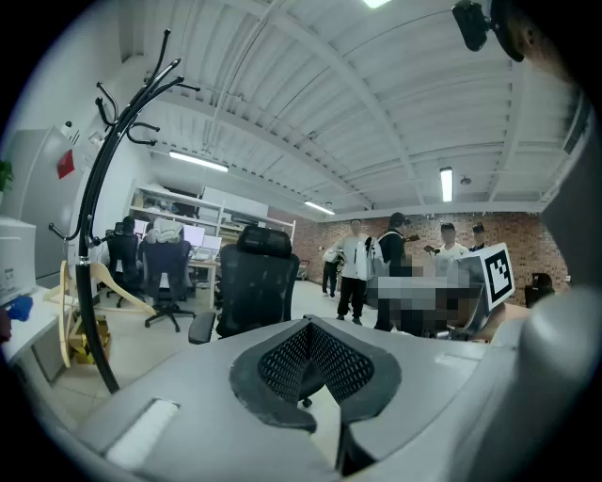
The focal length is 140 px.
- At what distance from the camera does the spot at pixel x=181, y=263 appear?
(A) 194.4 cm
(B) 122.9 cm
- B
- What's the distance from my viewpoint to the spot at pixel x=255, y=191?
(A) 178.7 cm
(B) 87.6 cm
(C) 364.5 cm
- C
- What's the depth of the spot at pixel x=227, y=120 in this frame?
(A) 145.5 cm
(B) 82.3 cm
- A
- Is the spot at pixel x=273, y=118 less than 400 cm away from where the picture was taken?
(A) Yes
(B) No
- A
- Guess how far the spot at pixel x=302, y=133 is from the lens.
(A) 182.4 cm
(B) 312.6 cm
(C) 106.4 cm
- A
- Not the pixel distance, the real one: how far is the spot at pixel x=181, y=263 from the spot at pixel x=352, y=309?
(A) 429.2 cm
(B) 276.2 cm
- B
